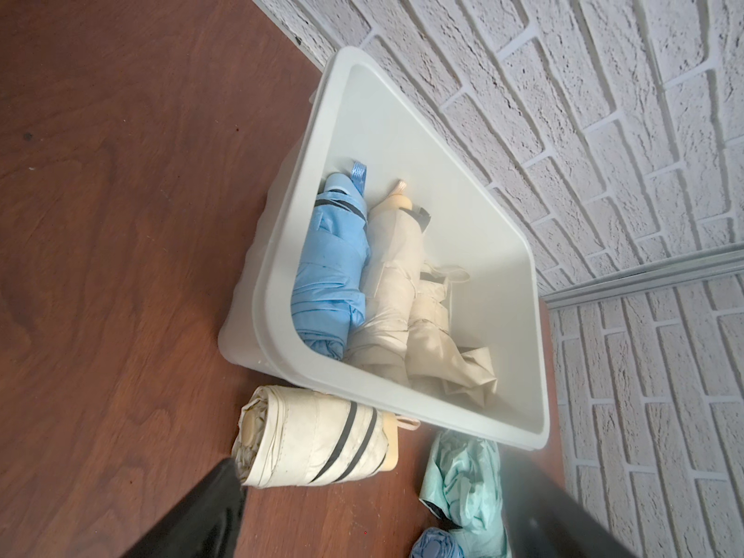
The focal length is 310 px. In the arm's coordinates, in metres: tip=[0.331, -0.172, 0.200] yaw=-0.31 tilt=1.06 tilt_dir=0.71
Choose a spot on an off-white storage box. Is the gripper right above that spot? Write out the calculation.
Off-white storage box: at (274, 270)
Spot straight below the gripper: (194, 438)
Error right in the picture ≈ -0.023 m (measured parallel to the ground, though from here the point appears right of the landing spot)
Error up in the picture ≈ 0.067 m
Picture right, in the arm's axes = (cos(yaw), sin(yaw)) = (cos(-0.31), sin(-0.31)) = (0.952, -0.305)
Picture up, in the arm's axes = (-sin(yaw), cos(yaw)) = (0.305, 0.952)
Move = error right × picture right + error up × picture up = -0.023 × (0.952, -0.305) + 0.067 × (0.305, 0.952) = (-0.001, 0.071) m
Target = tip + move = (0.331, -0.172) + (-0.001, 0.071) = (0.330, -0.101) m
Length of the move = √((-0.001)² + 0.071²) = 0.071 m
Lined up (within 0.02 m)? 0.071 ≥ 0.02, so no
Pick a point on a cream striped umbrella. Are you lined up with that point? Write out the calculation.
Cream striped umbrella: at (318, 446)
Spot straight below the gripper: (194, 438)
Error right in the picture ≈ 0.072 m
Error up in the picture ≈ -0.006 m
Picture right, in the arm's axes = (cos(yaw), sin(yaw)) = (cos(-0.31), sin(-0.31)) = (0.952, -0.305)
Picture up, in the arm's axes = (-sin(yaw), cos(yaw)) = (0.305, 0.952)
Move = error right × picture right + error up × picture up = 0.072 × (0.952, -0.305) + (-0.006) × (0.305, 0.952) = (0.067, -0.028) m
Target = tip + move = (0.331, -0.172) + (0.067, -0.028) = (0.398, -0.200) m
Length of the move = √(0.067² + (-0.028)²) = 0.073 m
Lined up (within 0.02 m)? 0.073 ≥ 0.02, so no
